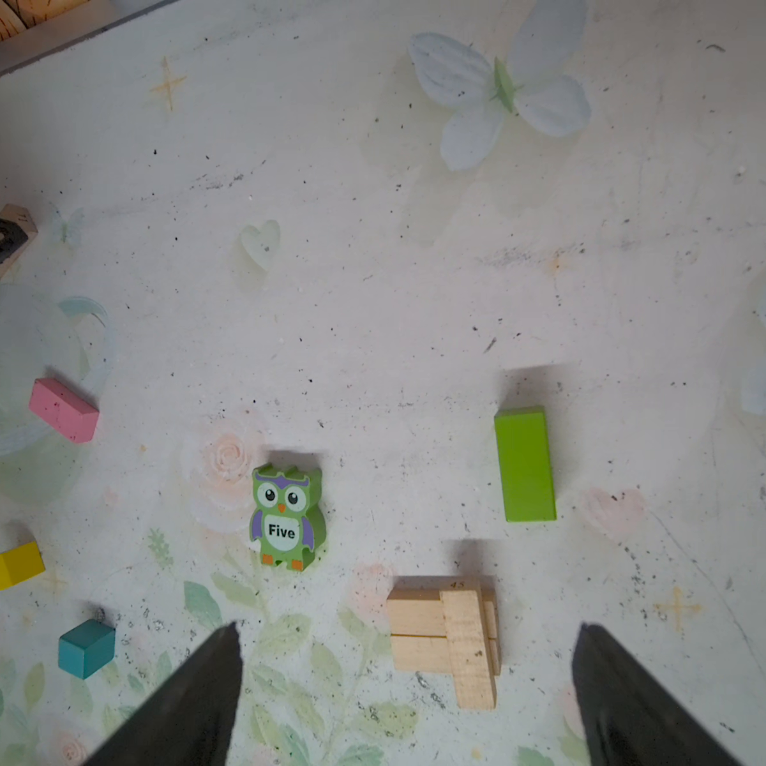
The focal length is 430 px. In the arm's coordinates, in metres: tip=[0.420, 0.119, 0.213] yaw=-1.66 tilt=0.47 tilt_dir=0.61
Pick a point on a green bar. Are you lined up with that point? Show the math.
Green bar: pixel (528, 493)
Going straight down, the gripper lands at: (496, 451)
Offset right in the image ≈ 0.022 m
Offset up in the image ≈ -0.015 m
Image right, in the arm's axes = (cos(yaw), sin(yaw)) = (cos(-1.66), sin(-1.66)) = (-0.089, -0.996)
Image up, in the arm's axes = (-sin(yaw), cos(yaw)) = (0.996, -0.089)
Move = offset right * image right + offset up * image up = 0.022 * (-0.089, -0.996) + (-0.015) * (0.996, -0.089) = (-0.017, -0.021) m
Target = tip + move = (0.420, 0.119) + (-0.017, -0.021) = (0.403, 0.098) m
Distance to move = sqrt((-0.017)^2 + (-0.021)^2) = 0.027 m
Lined up (within 0.02 m)? 0.027 >= 0.02, so no
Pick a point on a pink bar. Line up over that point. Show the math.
Pink bar: pixel (56, 405)
Going straight down, the gripper lands at: (496, 451)
Offset right in the image ≈ -0.373 m
Offset up in the image ≈ 0.019 m
Image right, in the arm's axes = (cos(yaw), sin(yaw)) = (cos(-1.66), sin(-1.66)) = (-0.089, -0.996)
Image up, in the arm's axes = (-sin(yaw), cos(yaw)) = (0.996, -0.089)
Move = offset right * image right + offset up * image up = -0.373 * (-0.089, -0.996) + 0.019 * (0.996, -0.089) = (0.052, 0.370) m
Target = tip + move = (0.420, 0.119) + (0.052, 0.370) = (0.472, 0.489) m
Distance to move = sqrt(0.052^2 + 0.370^2) = 0.374 m
Lined up already (within 0.02 m)? 0.374 >= 0.02, so no
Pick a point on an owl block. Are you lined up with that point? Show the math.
Owl block: pixel (290, 525)
Going straight down, the gripper lands at: (496, 451)
Offset right in the image ≈ -0.145 m
Offset up in the image ≈ -0.055 m
Image right, in the arm's axes = (cos(yaw), sin(yaw)) = (cos(-1.66), sin(-1.66)) = (-0.089, -0.996)
Image up, in the arm's axes = (-sin(yaw), cos(yaw)) = (0.996, -0.089)
Move = offset right * image right + offset up * image up = -0.145 * (-0.089, -0.996) + (-0.055) * (0.996, -0.089) = (-0.042, 0.149) m
Target = tip + move = (0.420, 0.119) + (-0.042, 0.149) = (0.378, 0.268) m
Distance to move = sqrt((-0.042)^2 + 0.149^2) = 0.155 m
Lined up (within 0.02 m)? 0.155 >= 0.02, so no
